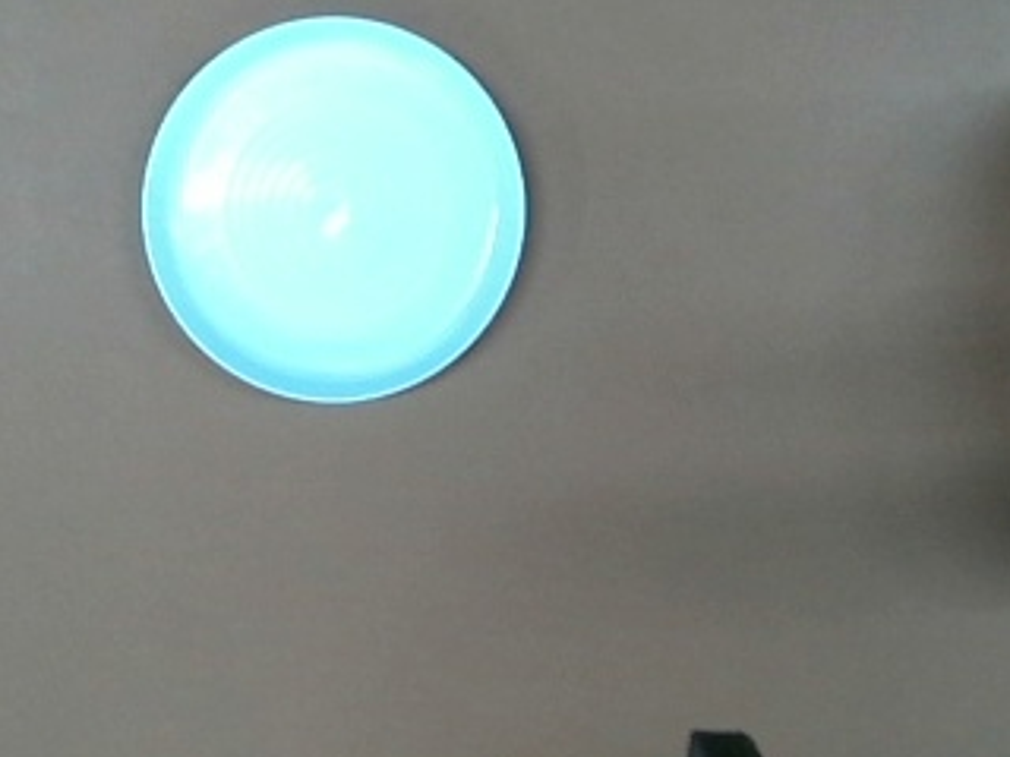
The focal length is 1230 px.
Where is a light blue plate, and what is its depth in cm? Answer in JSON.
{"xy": [332, 206], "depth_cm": 60.3}
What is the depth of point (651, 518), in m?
0.614
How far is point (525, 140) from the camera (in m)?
0.603
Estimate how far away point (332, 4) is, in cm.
60.2
